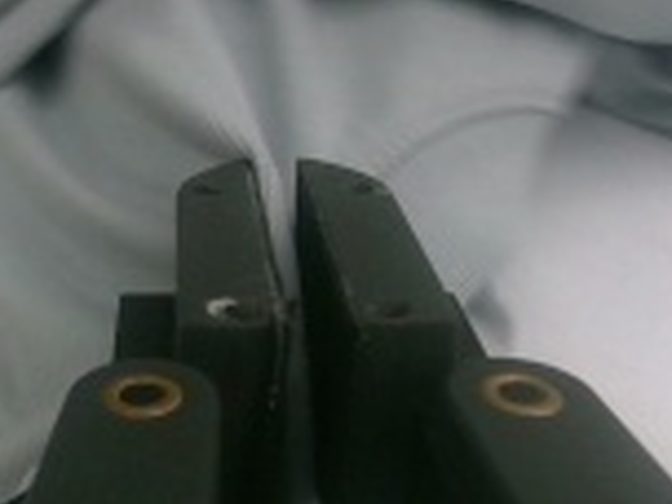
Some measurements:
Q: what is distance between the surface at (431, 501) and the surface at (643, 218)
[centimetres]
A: ~11.5 centimetres
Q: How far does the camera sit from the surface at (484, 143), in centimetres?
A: The camera is 15.9 centimetres from the surface at (484, 143).
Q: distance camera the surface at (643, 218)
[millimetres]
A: I'd say 179 millimetres.
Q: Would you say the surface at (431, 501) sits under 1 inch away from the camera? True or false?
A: False
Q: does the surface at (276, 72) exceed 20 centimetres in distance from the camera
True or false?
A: False
